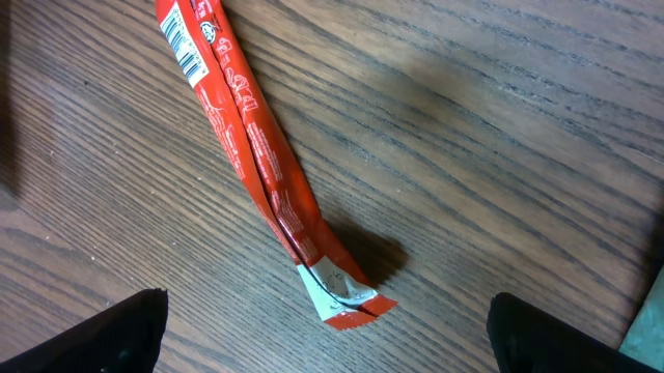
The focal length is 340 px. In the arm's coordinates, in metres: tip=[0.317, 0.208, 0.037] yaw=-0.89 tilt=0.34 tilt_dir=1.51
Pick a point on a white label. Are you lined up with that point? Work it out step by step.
White label: pixel (337, 293)
Going straight down, the gripper lands at: (350, 263)
Error right in the picture ~ -0.003 m
Error up in the picture ~ -0.008 m
Picture right, in the arm's axes = (cos(yaw), sin(yaw)) = (cos(-0.89), sin(-0.89)) = (0.629, -0.777)
Picture up, in the arm's axes = (-sin(yaw), cos(yaw)) = (0.777, 0.629)
Move = error right * picture right + error up * picture up = -0.003 * (0.629, -0.777) + (-0.008) * (0.777, 0.629) = (-0.008, -0.003) m
Goal = tip + move = (0.317, 0.208) + (-0.008, -0.003) = (0.309, 0.205) m
Length of the move = sqrt((-0.008)**2 + (-0.003)**2) = 0.009 m
Lined up (within 0.02 m)? 0.009 < 0.02, so yes
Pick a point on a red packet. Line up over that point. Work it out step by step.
Red packet: pixel (194, 25)
Going straight down, the gripper lands at: (350, 263)
Error right in the picture ~ -0.063 m
Error up in the picture ~ 0.088 m
Picture right, in the arm's axes = (cos(yaw), sin(yaw)) = (cos(-0.89), sin(-0.89)) = (0.629, -0.777)
Picture up, in the arm's axes = (-sin(yaw), cos(yaw)) = (0.777, 0.629)
Move = error right * picture right + error up * picture up = -0.063 * (0.629, -0.777) + 0.088 * (0.777, 0.629) = (0.029, 0.104) m
Goal = tip + move = (0.317, 0.208) + (0.029, 0.104) = (0.346, 0.312) m
Length of the move = sqrt(0.029**2 + 0.104**2) = 0.108 m
Already lined up (within 0.02 m)? 0.108 >= 0.02, so no
